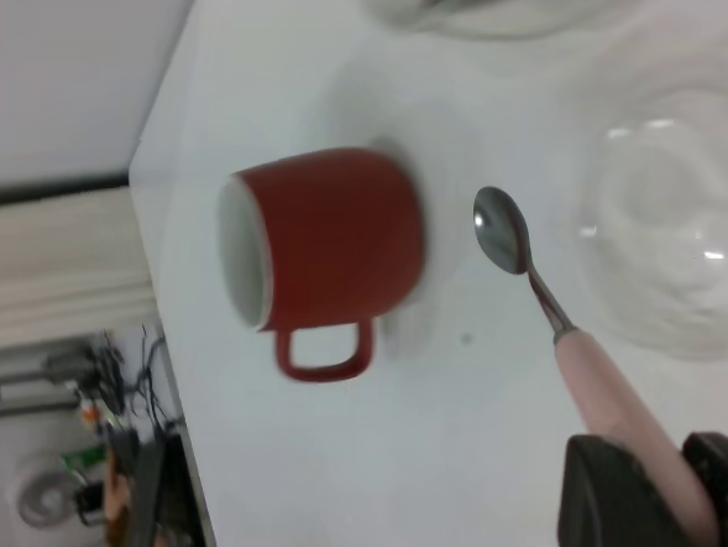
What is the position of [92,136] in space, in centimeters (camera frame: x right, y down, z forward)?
(-31.3, -15.7, 86.8)

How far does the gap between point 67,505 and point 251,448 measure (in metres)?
2.319

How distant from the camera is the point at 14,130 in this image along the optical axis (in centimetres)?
80.3

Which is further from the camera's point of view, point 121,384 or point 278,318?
point 121,384

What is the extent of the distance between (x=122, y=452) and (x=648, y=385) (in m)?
1.947

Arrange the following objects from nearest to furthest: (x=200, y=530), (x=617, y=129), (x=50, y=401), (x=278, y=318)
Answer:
(x=617, y=129), (x=278, y=318), (x=200, y=530), (x=50, y=401)

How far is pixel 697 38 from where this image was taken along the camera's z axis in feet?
0.775

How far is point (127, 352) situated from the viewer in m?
1.692

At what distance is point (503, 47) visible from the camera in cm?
31.3

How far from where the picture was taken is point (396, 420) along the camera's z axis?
0.448 m

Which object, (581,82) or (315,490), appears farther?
(315,490)

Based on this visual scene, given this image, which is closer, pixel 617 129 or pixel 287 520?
pixel 617 129

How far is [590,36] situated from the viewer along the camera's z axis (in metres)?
0.272

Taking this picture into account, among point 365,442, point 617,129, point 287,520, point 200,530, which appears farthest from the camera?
point 200,530

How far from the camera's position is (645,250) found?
0.866ft

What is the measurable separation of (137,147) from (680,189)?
781mm

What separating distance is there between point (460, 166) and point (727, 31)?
13.9 cm

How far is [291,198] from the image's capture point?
34.9cm

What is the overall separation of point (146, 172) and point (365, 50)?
0.559 metres

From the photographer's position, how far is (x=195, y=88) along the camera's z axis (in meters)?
0.675

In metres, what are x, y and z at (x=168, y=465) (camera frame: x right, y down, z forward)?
(-0.353, 0.348, 1.355)

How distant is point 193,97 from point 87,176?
356 mm

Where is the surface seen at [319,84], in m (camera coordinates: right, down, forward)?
(-0.027, -0.115, 0.461)
